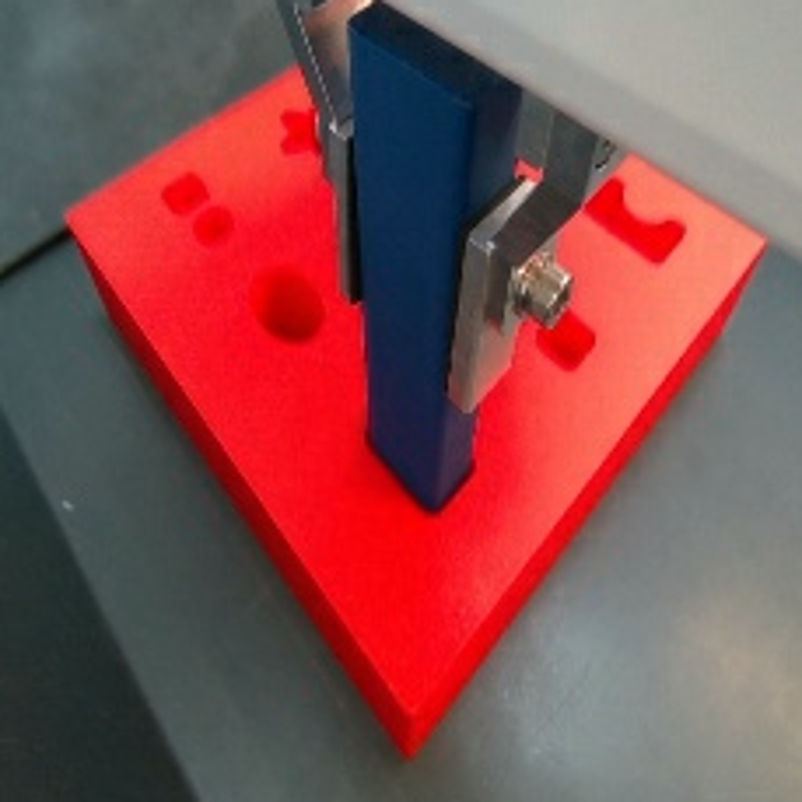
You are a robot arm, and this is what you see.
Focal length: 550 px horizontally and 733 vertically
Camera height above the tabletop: 8.1 in
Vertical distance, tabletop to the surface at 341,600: 1.9 in
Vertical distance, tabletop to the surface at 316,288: 1.9 in
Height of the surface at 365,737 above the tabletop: 0.0 in
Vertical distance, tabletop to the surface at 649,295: 1.9 in
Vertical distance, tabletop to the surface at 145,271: 1.9 in
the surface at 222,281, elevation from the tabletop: 1.9 in
